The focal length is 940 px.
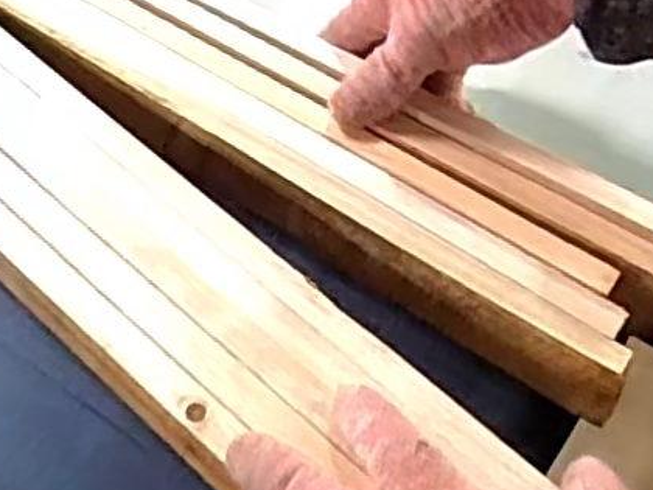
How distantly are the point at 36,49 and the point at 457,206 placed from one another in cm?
25.3

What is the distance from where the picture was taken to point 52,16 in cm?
53.6

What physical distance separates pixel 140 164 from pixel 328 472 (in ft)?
0.62

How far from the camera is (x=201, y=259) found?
440mm

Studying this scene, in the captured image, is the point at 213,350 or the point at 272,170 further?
the point at 272,170

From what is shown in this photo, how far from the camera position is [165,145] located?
0.51 m

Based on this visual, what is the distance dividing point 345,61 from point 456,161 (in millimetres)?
85

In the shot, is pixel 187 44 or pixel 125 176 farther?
pixel 187 44

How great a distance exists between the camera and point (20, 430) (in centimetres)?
44.6

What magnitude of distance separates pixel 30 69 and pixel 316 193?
0.18 meters

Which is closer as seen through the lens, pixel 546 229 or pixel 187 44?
pixel 546 229

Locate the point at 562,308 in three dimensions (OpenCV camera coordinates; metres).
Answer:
(0.107, 0.029, 0.430)

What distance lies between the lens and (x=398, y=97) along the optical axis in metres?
0.48

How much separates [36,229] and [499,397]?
0.780 feet

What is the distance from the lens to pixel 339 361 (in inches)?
16.22

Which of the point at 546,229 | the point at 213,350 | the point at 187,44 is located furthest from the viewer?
the point at 187,44

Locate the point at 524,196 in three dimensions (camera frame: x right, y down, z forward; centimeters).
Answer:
(9.8, -2.4, 46.6)

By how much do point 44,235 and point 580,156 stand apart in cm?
80.0

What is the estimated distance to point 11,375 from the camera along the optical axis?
1.507 feet

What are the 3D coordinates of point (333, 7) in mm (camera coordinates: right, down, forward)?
(5, -169, 665)

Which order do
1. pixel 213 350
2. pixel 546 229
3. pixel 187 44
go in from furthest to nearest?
pixel 187 44 > pixel 546 229 > pixel 213 350

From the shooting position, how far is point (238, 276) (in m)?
0.43

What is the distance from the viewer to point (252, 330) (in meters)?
0.42
